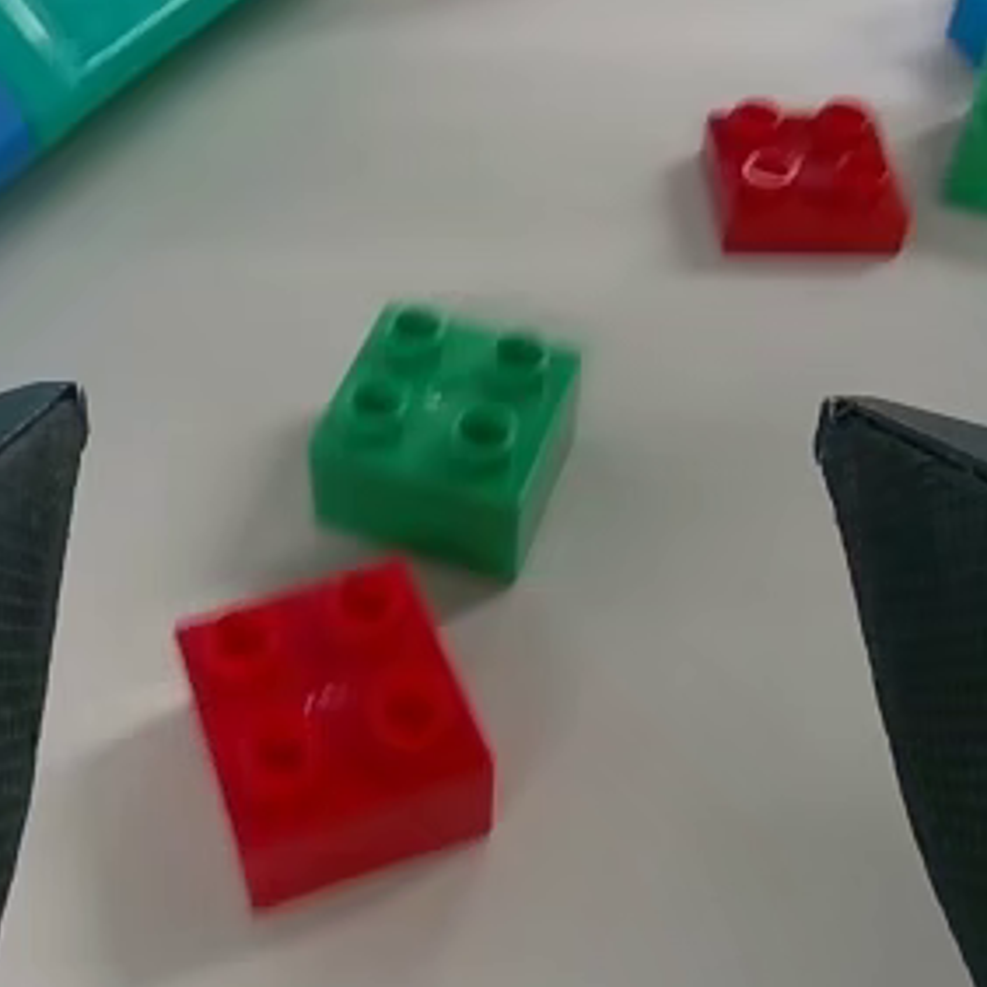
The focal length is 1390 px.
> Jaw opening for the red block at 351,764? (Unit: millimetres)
Close to 31 millimetres.
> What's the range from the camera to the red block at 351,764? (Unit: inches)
Maybe 6.4 inches.
